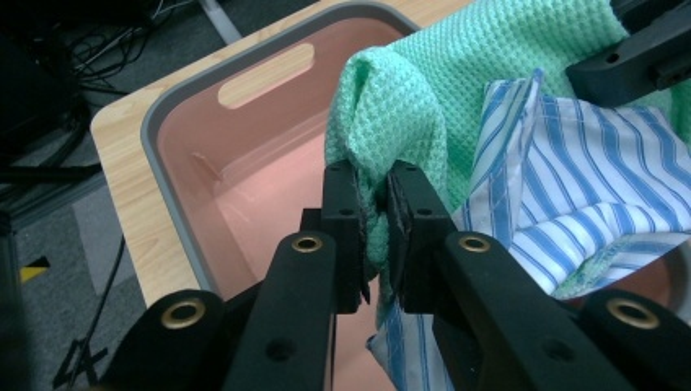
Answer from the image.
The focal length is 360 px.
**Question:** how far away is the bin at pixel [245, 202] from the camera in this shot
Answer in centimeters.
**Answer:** 28.8cm

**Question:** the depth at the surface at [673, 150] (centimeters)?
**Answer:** 13.2cm

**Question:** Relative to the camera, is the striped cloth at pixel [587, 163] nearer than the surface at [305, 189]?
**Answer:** yes

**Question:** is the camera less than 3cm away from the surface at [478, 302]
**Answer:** no

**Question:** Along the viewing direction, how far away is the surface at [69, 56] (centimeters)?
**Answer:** 147.5cm

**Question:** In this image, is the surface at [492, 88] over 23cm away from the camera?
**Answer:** no

